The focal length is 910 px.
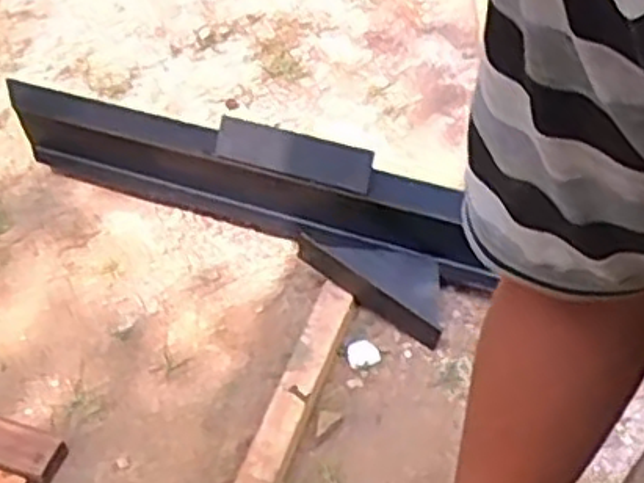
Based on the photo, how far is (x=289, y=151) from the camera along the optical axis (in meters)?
1.584

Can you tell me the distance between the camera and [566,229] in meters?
0.350

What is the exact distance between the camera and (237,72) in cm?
218.6

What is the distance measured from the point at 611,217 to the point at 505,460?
0.211 m

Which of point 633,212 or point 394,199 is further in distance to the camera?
point 394,199

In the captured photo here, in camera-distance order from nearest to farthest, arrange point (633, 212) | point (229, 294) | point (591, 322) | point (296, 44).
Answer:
point (633, 212) → point (591, 322) → point (229, 294) → point (296, 44)

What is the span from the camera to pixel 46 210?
1.870m

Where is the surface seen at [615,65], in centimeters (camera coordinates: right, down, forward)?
(8.4, -5.1, 25.9)

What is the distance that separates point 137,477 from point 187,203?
58.3 centimetres

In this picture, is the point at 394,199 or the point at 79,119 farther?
the point at 79,119

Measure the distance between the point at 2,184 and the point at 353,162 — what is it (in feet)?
2.805

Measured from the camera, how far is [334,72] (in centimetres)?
218.3

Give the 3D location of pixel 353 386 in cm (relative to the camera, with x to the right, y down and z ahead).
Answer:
(5.2, 24.0, 151.0)

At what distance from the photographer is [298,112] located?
2.075 m

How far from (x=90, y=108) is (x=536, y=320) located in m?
1.398

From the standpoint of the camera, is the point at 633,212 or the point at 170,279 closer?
the point at 633,212

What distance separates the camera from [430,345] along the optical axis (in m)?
1.551

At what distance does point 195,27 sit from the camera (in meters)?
2.371

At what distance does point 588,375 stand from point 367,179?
111.7 cm

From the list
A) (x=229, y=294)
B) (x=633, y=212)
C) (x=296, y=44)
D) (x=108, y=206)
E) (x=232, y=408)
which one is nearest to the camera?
(x=633, y=212)

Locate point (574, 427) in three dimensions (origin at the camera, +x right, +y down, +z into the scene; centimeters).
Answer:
(13.4, 9.9, 48.5)

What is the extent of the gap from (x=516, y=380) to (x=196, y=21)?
6.733 ft

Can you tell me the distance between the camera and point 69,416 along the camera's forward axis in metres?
1.516
